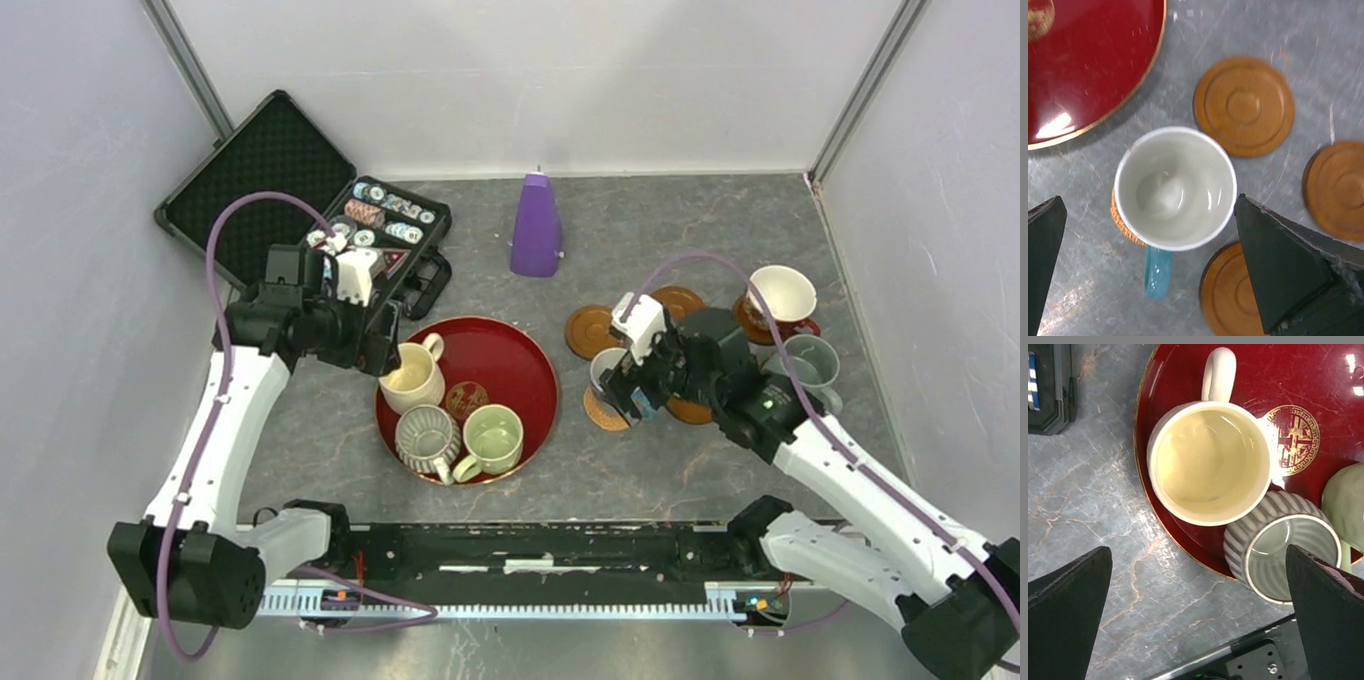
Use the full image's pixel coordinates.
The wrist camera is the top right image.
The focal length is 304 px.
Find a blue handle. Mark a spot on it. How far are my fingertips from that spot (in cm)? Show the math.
Where the fingertips would meet: pixel (1149, 202), depth ~ 15.0 cm
Blue handle: pixel (1158, 273), depth ~ 20.3 cm
Ahead = object depth - fingertip depth = 20.3 - 15.0 = 5.3 cm
Right of the fingertips ~ 0.5 cm
Down from the fingertips ~ 5.3 cm
Total distance = sqrt(ahead**2 + right**2 + down**2) = sqrt(5.3**2 + 0.5**2 + 5.3**2) = 7.5 cm
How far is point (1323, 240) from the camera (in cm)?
9.0
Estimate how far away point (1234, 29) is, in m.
0.337
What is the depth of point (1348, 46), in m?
0.350
